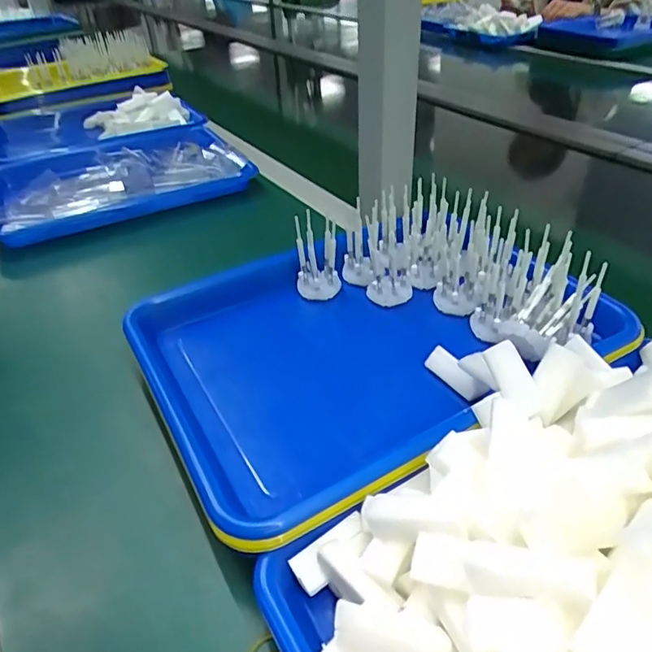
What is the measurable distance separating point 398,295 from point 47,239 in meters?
0.438

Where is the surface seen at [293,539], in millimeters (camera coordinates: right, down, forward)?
(-17, 110, 275)

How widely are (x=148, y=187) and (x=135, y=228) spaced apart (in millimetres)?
65

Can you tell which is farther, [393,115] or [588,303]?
[393,115]

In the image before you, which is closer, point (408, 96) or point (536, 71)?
point (408, 96)

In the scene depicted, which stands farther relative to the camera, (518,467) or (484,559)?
(518,467)

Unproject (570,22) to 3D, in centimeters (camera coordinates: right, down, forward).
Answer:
(70.3, -87.3, 152.9)

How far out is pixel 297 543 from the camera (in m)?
0.277

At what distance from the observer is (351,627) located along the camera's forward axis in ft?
0.720

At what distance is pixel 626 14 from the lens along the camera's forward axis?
1551mm

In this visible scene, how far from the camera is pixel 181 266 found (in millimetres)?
675

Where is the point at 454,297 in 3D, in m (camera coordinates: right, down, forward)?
(0.105, -0.024, 0.437)

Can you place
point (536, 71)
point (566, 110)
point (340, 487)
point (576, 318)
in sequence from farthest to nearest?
point (566, 110)
point (536, 71)
point (576, 318)
point (340, 487)

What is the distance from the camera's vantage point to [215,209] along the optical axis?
2.290 feet

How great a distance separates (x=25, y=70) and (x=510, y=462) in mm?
1475

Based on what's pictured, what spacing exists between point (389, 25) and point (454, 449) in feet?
1.156

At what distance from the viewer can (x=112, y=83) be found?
1.023 meters

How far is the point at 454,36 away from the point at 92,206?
1385 millimetres

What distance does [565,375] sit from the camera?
0.307 m

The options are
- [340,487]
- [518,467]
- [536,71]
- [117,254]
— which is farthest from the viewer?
[536,71]

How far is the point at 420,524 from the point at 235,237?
1.768 feet

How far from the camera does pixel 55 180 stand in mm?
709

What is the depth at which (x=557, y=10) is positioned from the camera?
1.492 metres
